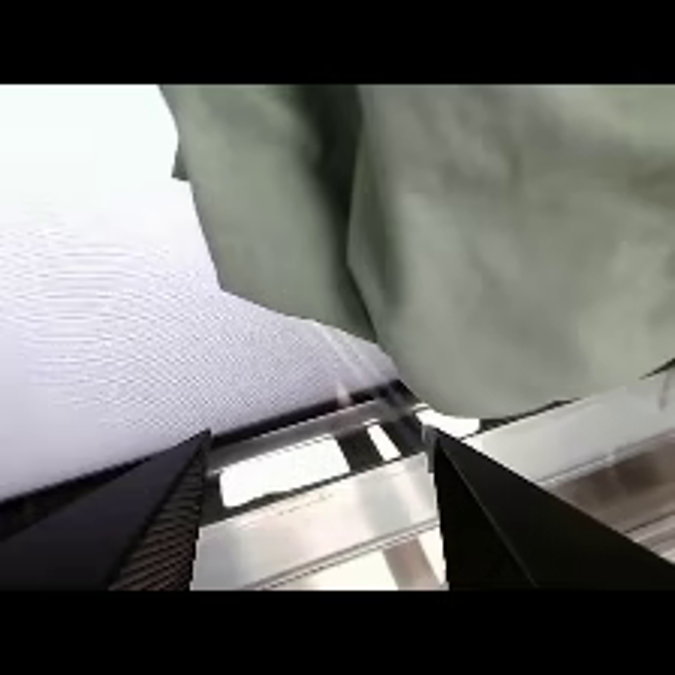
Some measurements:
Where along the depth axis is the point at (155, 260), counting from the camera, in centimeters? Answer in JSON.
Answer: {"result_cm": 24.8}
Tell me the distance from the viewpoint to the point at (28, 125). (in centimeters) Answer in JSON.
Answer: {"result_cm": 21.8}
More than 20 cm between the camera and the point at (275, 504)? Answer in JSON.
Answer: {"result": true}
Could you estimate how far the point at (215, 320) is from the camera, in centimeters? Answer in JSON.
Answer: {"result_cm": 26.4}
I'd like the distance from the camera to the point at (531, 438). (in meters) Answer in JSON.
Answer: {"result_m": 0.319}
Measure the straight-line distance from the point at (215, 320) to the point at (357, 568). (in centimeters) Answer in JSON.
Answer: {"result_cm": 13.5}
